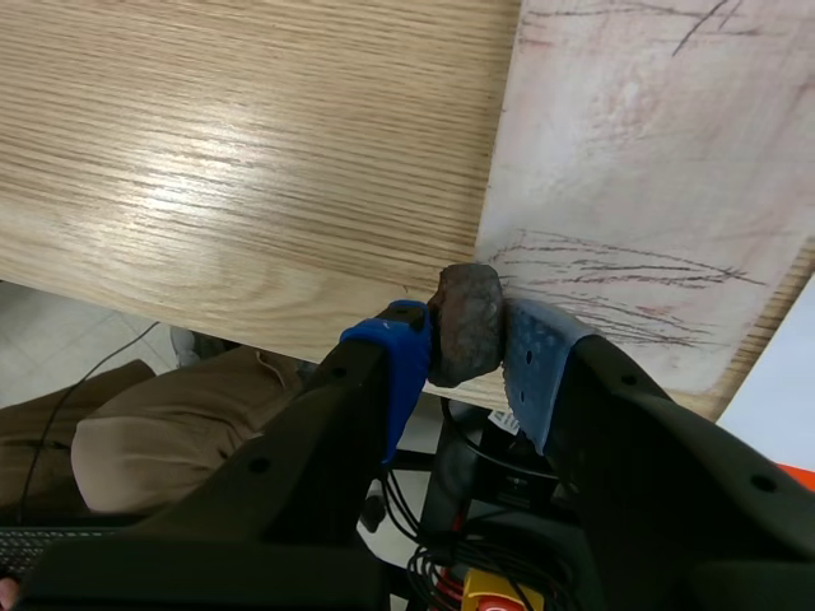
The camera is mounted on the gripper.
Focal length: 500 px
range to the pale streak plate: 98 millimeters.
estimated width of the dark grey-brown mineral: 20 millimeters.
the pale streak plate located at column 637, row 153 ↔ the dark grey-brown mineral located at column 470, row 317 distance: 59 millimeters.
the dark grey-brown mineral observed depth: 139 millimeters.
